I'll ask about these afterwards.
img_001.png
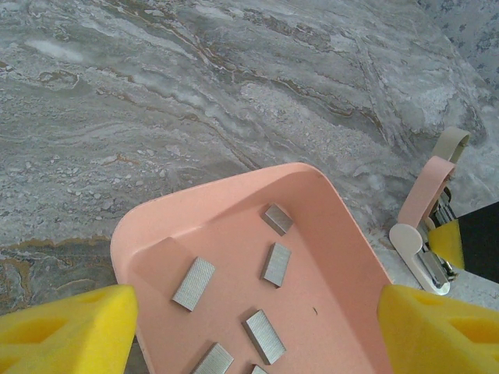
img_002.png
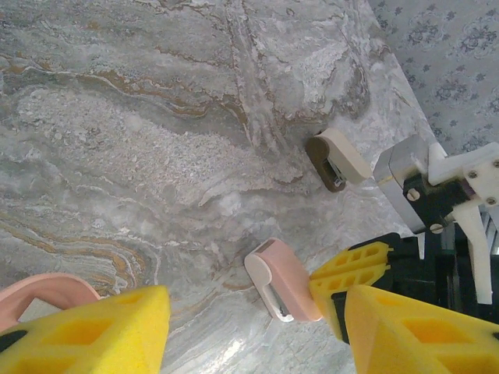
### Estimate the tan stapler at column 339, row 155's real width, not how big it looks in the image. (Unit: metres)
0.043 m

